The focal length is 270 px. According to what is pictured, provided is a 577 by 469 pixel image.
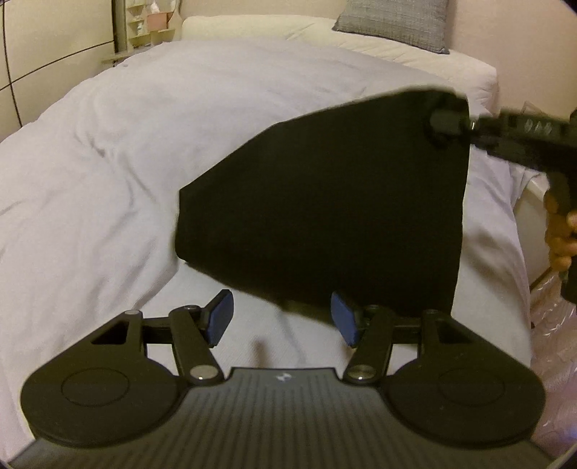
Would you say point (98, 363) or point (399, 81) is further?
point (399, 81)

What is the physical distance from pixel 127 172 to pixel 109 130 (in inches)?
6.02

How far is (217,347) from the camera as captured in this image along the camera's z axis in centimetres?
20.1

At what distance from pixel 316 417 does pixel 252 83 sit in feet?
1.83

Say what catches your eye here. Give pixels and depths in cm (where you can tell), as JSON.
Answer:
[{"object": "grey pillow", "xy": [396, 21], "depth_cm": 66.6}, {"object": "black garment", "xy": [324, 201]}, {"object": "pale duvet", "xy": [126, 162], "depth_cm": 36.2}]

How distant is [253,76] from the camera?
507 mm

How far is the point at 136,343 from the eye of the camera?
2.79 inches

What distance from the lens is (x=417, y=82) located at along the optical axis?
0.60m

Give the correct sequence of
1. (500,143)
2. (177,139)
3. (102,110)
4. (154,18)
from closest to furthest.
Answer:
1. (500,143)
2. (177,139)
3. (102,110)
4. (154,18)

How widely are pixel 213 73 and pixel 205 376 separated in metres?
0.59

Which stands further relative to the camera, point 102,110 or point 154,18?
point 154,18

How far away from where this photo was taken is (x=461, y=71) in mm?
659

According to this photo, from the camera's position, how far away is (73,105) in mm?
571

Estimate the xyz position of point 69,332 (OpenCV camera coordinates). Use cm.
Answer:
(-21.8, 9.9, 19.5)

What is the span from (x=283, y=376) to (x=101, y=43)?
92.27 inches

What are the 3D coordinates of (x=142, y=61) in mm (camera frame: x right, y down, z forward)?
(-546, -659, 769)

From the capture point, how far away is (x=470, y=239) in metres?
0.29

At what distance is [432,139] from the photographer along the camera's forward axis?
0.17 meters
